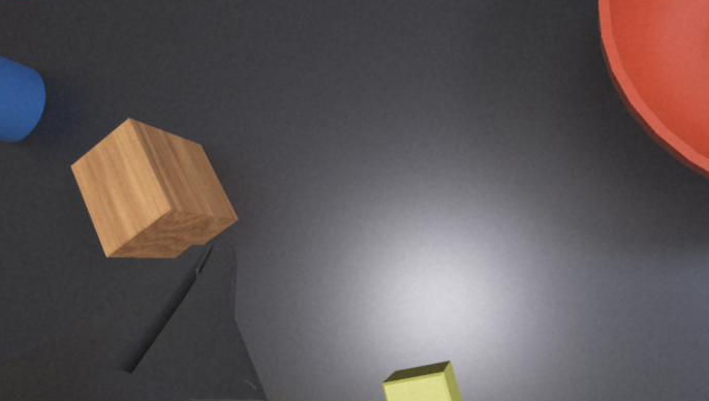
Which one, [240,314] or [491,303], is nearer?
[491,303]

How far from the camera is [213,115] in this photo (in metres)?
0.259

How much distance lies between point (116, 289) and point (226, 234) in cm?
7.7

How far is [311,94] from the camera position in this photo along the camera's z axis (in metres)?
0.243

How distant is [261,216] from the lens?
0.243 metres

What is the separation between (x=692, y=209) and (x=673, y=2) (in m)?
0.080

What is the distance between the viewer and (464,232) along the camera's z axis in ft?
0.696

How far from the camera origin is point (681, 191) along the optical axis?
190 mm

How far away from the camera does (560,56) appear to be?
208 millimetres

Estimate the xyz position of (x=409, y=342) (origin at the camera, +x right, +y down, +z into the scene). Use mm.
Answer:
(24, 62, 214)

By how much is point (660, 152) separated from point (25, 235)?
1.124 feet

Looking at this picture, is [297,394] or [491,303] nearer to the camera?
[491,303]

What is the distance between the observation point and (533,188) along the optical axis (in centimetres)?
20.6

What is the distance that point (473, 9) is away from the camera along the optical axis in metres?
0.222

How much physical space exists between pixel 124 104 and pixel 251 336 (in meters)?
0.158

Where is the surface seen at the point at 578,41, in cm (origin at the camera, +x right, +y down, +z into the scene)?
(9.4, -6.7, 20.7)
